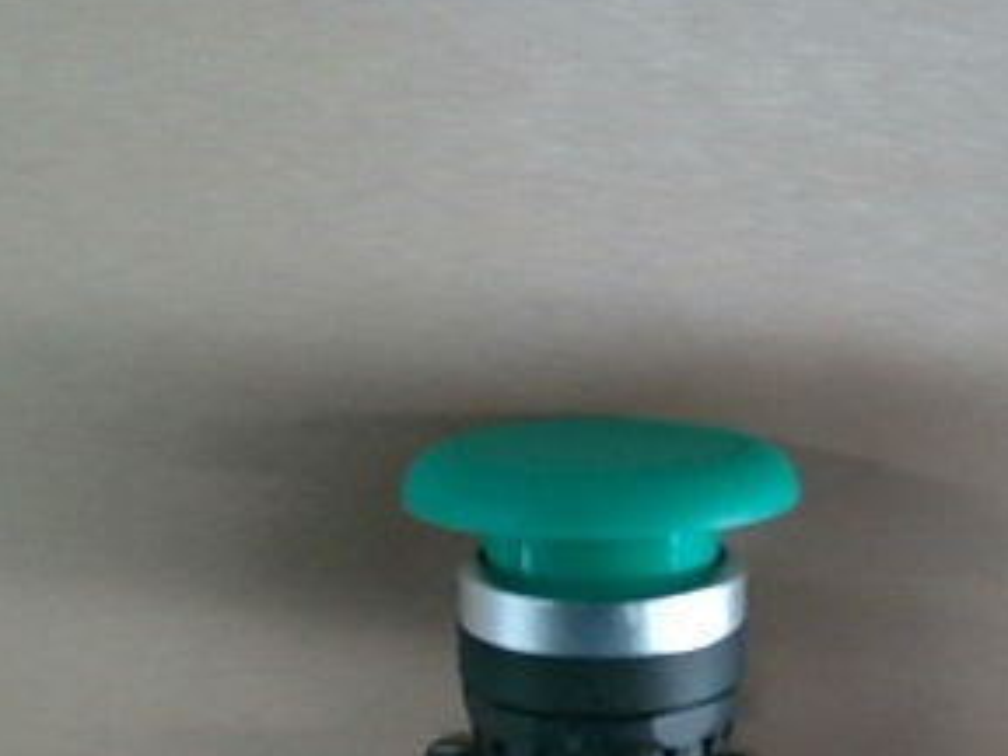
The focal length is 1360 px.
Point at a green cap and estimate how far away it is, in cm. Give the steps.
Location: (589, 505)
Endpoints: (407, 507), (792, 507)
Apparent size = 792 − 407 = 385 px
Real size ≈ 3.8 cm
Depth = focal length × real size ÷ apparent size = 1360 × 3.8 ÷ 385 = 13.4 cm
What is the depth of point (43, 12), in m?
0.15
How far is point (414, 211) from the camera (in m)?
0.15
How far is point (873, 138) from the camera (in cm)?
14.7
